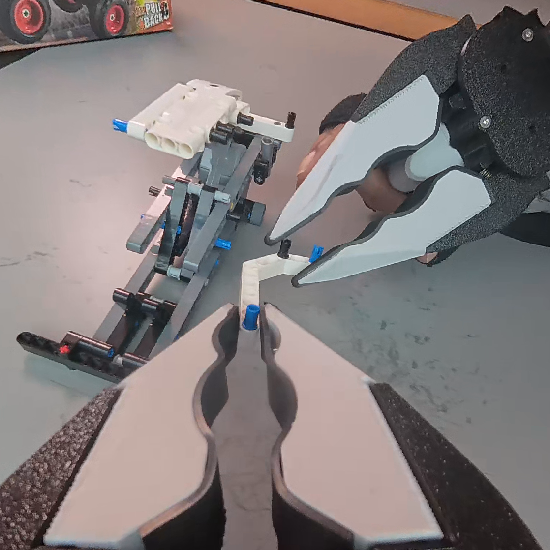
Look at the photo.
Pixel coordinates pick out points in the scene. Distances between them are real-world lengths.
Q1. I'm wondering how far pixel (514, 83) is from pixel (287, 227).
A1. 13 cm

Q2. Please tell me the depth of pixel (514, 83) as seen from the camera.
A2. 21 cm

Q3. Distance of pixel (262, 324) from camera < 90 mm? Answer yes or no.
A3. no

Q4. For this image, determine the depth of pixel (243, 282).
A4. 17 cm

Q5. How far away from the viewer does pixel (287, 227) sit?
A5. 19 cm

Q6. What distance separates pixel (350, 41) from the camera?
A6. 60 cm

